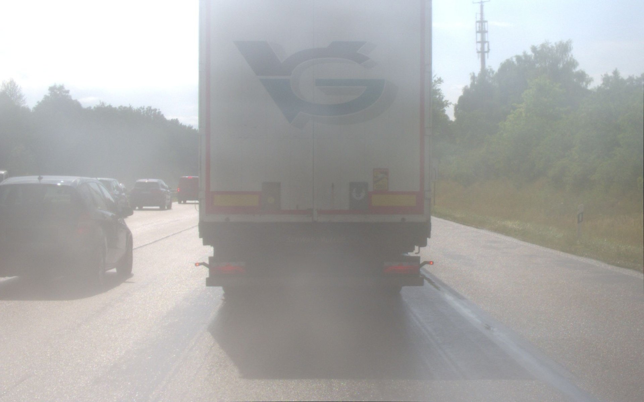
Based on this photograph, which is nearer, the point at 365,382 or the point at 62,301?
the point at 365,382

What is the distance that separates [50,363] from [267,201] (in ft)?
12.0

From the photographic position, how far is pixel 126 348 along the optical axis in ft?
34.3

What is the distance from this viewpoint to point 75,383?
860 centimetres

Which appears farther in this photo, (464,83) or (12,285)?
(12,285)

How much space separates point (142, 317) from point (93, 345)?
186cm

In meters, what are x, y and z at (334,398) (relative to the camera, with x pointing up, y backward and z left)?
(-1.41, -8.09, -0.10)

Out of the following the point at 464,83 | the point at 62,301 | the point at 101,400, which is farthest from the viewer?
the point at 62,301

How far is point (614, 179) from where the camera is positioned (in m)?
51.8

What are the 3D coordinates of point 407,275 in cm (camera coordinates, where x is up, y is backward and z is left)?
(-86, -1254, -96)

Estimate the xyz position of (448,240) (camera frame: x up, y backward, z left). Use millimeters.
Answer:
(-464, -12301, -1375)

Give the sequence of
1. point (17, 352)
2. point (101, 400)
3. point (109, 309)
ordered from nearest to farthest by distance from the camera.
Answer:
1. point (101, 400)
2. point (17, 352)
3. point (109, 309)

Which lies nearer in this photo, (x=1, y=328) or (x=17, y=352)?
(x=17, y=352)

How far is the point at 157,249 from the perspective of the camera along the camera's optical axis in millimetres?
12103

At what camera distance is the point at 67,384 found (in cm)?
856

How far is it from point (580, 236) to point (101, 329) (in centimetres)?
1821

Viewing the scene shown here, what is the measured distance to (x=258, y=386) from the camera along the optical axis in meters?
8.43

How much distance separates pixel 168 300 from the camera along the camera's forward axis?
1216cm

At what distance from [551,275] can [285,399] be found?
11.6 m

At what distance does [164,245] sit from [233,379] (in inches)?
147

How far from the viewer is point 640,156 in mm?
49799

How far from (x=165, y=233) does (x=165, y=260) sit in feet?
0.95

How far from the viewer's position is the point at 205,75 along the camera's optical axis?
41.6 feet
